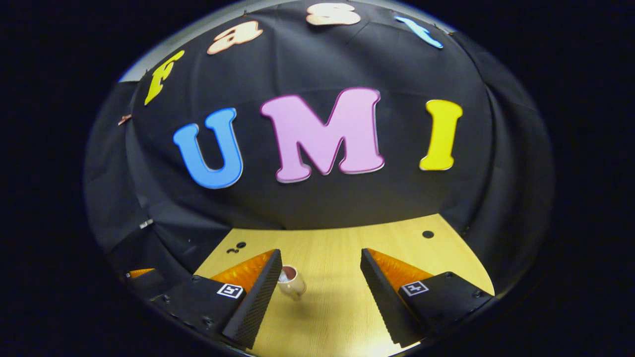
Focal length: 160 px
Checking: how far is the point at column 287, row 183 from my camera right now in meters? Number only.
0.531

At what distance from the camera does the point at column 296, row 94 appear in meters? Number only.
0.378

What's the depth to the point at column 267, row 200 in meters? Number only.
0.582

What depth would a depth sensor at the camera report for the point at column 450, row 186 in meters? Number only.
0.513

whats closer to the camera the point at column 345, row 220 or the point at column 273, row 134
point at column 273, row 134

